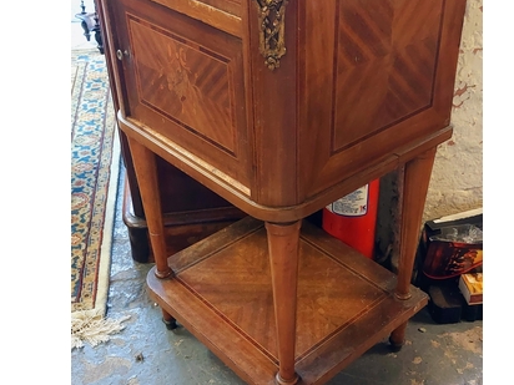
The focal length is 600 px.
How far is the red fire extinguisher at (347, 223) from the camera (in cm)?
149.5
